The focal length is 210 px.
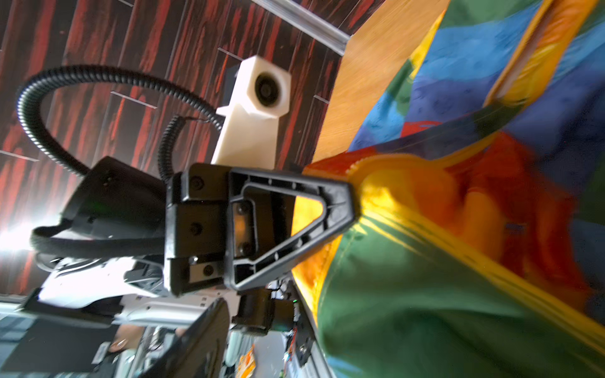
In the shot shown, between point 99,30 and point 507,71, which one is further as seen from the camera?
point 99,30

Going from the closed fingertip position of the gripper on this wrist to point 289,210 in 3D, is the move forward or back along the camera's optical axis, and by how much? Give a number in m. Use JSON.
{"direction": "forward", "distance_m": 0.038}

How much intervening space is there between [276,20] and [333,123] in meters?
0.402

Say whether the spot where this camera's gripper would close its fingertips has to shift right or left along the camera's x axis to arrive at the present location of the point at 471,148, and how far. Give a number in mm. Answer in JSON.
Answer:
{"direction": "right", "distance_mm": 135}

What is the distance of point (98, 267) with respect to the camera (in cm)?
26.4

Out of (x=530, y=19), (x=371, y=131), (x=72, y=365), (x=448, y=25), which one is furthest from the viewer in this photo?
(x=72, y=365)

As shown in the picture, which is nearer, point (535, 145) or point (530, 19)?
point (535, 145)

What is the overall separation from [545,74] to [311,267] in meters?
0.240

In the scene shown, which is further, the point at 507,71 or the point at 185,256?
the point at 507,71

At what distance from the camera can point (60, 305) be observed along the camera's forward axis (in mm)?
291

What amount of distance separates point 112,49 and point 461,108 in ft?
2.750

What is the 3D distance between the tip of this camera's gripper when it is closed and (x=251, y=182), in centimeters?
6.5

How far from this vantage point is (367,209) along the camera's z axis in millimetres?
85

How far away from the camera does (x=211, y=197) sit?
11.9cm

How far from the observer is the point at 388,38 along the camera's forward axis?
46.1 cm

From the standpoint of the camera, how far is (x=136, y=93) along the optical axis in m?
0.611

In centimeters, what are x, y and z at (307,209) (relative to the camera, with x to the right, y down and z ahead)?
(0.0, 1.1, 10.9)

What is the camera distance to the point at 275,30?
70.8 cm

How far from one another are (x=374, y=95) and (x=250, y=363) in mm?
803

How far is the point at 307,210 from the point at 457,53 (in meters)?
0.258

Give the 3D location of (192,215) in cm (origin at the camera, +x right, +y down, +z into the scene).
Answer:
(-6.6, 1.5, 11.9)

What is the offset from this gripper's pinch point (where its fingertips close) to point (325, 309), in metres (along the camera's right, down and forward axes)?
(0.009, 0.004, 0.005)

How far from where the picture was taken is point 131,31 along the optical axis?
1.940ft

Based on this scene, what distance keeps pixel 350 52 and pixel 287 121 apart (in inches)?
11.32

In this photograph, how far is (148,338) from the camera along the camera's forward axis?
0.819 meters

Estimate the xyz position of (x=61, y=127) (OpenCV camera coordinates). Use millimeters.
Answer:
(-669, -151, 570)

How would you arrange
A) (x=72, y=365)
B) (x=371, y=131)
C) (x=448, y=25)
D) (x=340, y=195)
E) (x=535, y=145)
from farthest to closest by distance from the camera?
(x=72, y=365) → (x=371, y=131) → (x=448, y=25) → (x=535, y=145) → (x=340, y=195)
